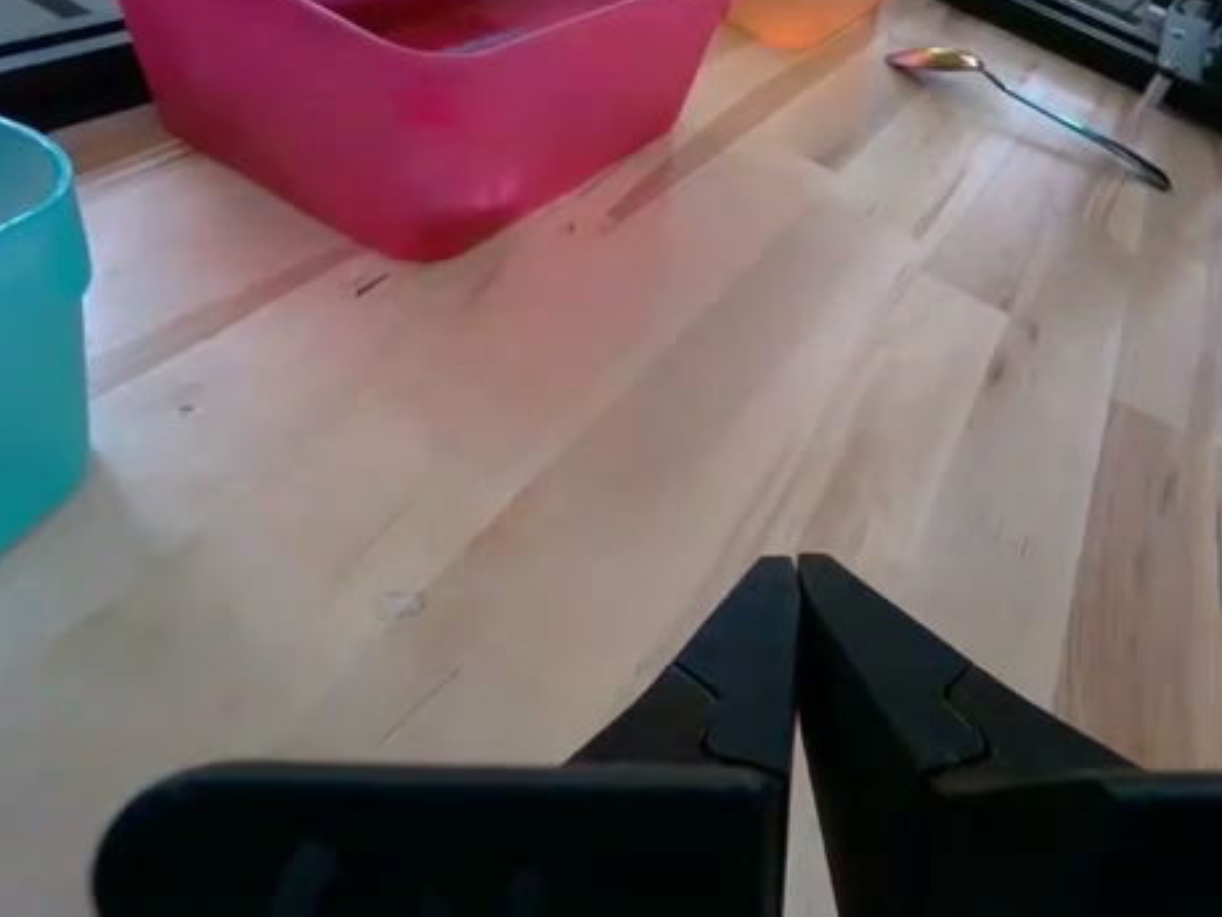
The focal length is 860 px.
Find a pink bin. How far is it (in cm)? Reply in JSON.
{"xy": [420, 94], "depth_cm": 21.0}
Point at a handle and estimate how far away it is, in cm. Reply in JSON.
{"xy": [1151, 173], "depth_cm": 47.7}
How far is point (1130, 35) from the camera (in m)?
0.614
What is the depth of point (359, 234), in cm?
24.9
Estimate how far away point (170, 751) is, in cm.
14.5
